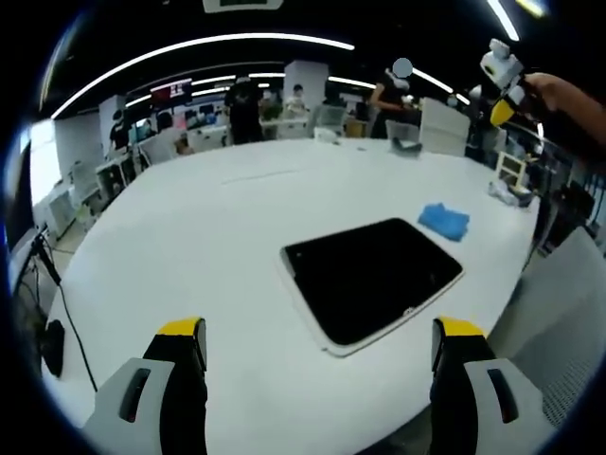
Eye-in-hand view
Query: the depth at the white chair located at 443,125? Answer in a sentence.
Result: The camera is 103.4 cm from the white chair located at 443,125.
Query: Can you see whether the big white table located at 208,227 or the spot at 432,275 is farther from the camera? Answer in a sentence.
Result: The big white table located at 208,227 is the more distant one.
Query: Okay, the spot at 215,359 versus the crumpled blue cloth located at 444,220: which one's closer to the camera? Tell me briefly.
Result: Pretty sure it's the spot at 215,359.
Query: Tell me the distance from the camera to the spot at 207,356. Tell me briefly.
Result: The spot at 207,356 sits about 14.3 cm away.
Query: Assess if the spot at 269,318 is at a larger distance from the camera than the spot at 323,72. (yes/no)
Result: no
